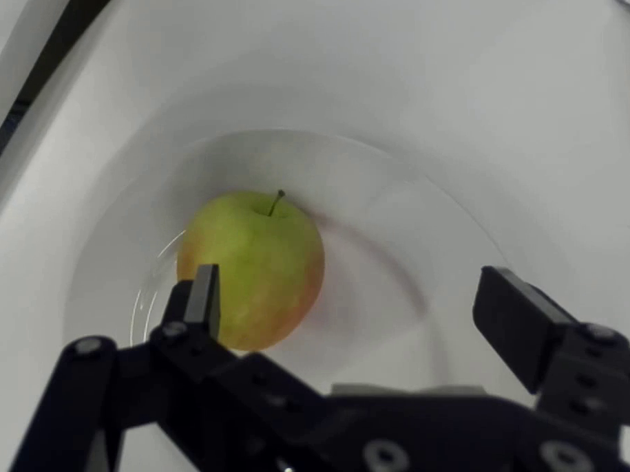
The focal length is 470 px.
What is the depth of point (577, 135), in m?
0.21
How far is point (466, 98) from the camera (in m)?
0.23
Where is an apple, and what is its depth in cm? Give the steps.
Position in the image: (252, 235)
Opposite edges: (213, 200), (295, 327)
Span in the image = √((295 - 213)² + (327 - 200)²) = 151 px
True span ≈ 7.1 cm
Depth = focal length · true span / span in the image = 470 · 7.1 / 151 = 22.1 cm
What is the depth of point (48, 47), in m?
0.30
